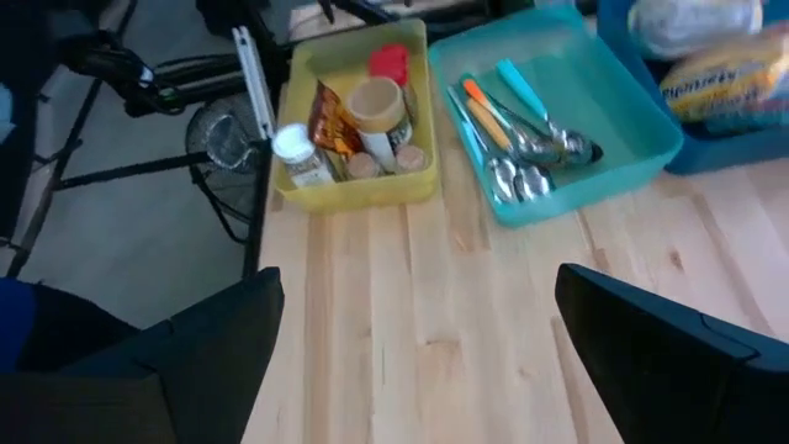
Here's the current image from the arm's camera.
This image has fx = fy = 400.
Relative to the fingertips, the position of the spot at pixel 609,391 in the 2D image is lower.
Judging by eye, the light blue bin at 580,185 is 38 centimetres from the camera.
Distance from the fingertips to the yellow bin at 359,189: 34 centimetres.
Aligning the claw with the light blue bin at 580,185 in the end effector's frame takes 17 centimetres right and 5 centimetres down.
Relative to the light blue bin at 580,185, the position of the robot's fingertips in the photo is lower.
